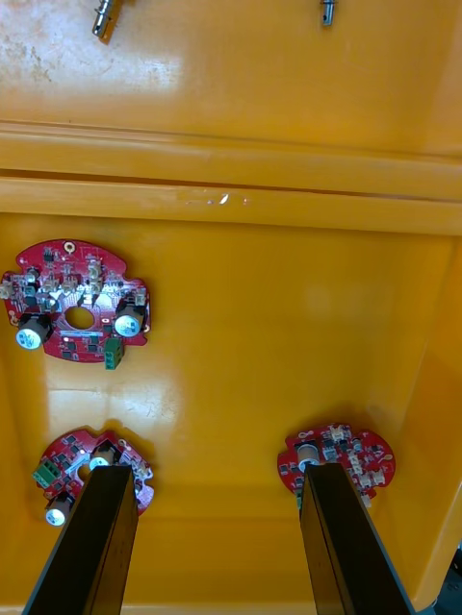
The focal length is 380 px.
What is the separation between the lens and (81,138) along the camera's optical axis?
0.504 feet

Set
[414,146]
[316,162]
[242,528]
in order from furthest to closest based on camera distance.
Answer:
1. [242,528]
2. [414,146]
3. [316,162]

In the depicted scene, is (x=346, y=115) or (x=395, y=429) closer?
(x=346, y=115)

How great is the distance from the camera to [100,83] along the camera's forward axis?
0.202m

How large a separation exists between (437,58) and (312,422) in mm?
248

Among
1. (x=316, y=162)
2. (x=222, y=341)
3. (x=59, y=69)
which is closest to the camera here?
(x=316, y=162)

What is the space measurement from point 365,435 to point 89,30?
312mm

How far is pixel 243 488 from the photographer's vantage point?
0.314m

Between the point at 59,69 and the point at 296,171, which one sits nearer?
the point at 296,171

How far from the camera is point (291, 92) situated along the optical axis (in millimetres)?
207

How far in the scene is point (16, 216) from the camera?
224 millimetres

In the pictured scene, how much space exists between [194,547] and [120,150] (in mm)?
305

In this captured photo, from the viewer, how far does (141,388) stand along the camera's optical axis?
27.4 centimetres

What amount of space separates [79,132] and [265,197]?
0.363 feet

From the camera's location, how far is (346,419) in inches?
11.47

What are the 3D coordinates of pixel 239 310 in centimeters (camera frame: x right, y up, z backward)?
(1.2, -0.8, -25.4)

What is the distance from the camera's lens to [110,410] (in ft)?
0.919

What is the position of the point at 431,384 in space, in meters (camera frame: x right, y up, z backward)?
(0.148, -0.061, -0.264)

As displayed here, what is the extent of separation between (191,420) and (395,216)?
20.1 cm

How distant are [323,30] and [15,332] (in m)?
0.260

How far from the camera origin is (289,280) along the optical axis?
0.812 ft

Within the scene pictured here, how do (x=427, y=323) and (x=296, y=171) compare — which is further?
(x=427, y=323)

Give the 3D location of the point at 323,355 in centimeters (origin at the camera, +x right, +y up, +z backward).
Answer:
(7.3, -4.1, -26.9)
